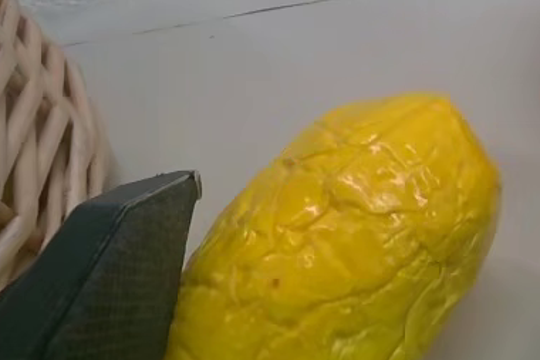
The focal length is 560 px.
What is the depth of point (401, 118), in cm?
10.2
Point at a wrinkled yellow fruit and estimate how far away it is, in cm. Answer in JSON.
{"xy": [338, 281], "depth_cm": 8.3}
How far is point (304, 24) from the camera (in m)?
0.20
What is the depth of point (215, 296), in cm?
8.4
